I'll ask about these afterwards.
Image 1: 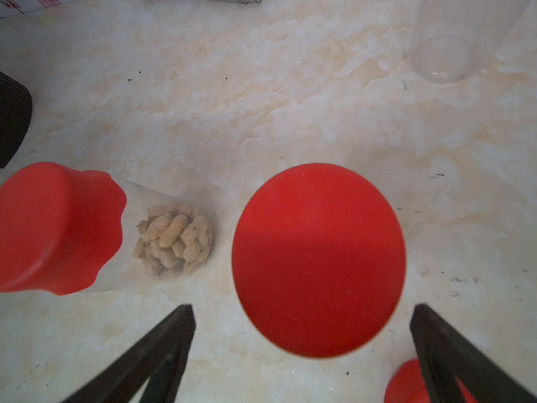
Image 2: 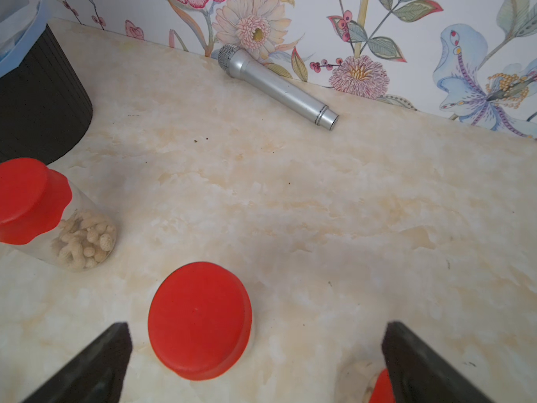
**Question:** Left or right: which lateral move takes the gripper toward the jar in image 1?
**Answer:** Left.

